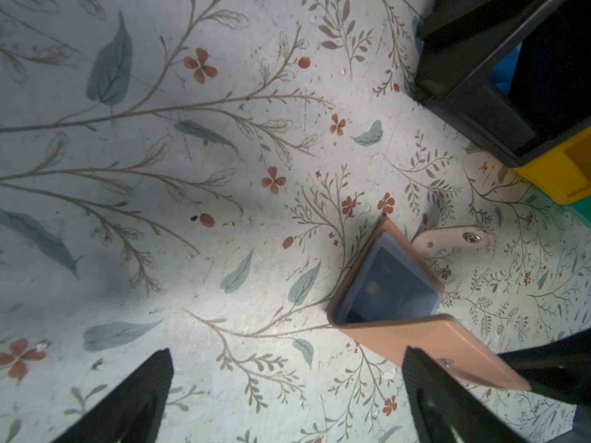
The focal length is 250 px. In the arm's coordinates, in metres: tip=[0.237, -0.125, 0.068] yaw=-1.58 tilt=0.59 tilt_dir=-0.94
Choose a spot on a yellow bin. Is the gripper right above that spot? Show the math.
Yellow bin: at (573, 179)
Spot straight below the gripper: (242, 305)
Offset right in the picture ~ 0.304 m
Offset up in the picture ~ 0.068 m
Picture right, in the arm's axes = (cos(yaw), sin(yaw)) = (cos(-1.58), sin(-1.58)) = (-0.009, -1.000)
Picture up, in the arm's axes = (-sin(yaw), cos(yaw)) = (1.000, -0.009)
Move = offset right * picture right + offset up * picture up = 0.304 * (-0.009, -1.000) + 0.068 * (1.000, -0.009) = (0.065, -0.305) m
Target = tip + move = (0.237, -0.125) + (0.065, -0.305) = (0.302, -0.430) m
Distance to move = sqrt(0.065**2 + (-0.305)**2) = 0.312 m
Lined up (within 0.02 m)? 0.312 >= 0.02, so no
